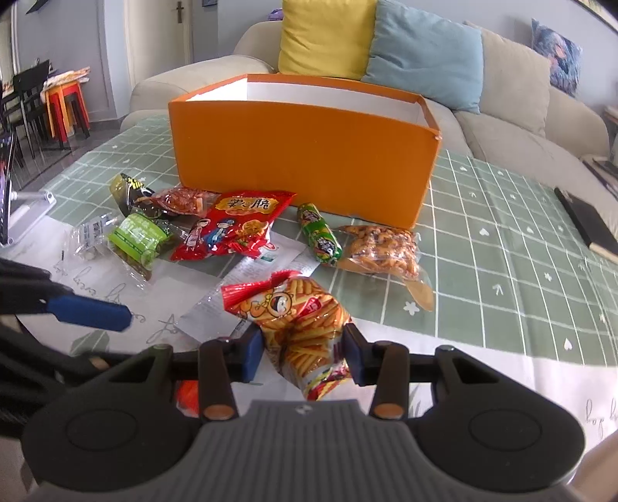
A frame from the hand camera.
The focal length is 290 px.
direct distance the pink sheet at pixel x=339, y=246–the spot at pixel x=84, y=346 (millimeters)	pink sheet not visible
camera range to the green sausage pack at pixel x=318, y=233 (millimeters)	250
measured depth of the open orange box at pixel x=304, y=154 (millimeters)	268
